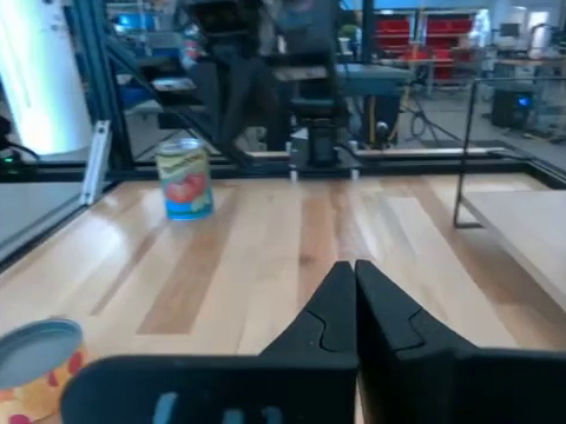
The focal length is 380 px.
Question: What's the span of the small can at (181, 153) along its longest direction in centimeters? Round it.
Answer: around 11 cm

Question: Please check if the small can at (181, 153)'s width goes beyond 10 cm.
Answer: no

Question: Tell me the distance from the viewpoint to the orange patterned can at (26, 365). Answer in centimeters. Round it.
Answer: 26 cm or so.

